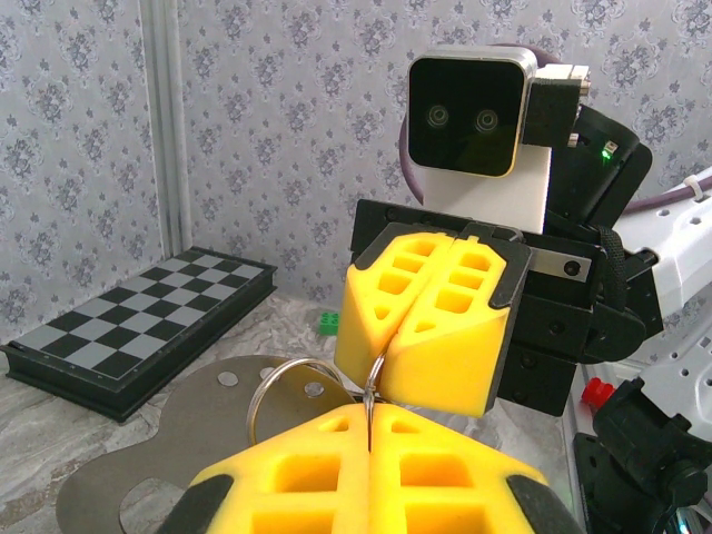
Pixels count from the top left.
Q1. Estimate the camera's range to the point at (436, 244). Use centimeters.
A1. 15.1 cm

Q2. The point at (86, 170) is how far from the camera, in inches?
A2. 26.2 in

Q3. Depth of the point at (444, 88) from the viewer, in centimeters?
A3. 15.8 cm

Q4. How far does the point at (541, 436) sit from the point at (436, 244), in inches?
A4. 19.0 in

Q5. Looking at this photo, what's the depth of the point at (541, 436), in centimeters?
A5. 53.5 cm

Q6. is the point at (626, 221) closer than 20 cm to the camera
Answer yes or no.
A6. no

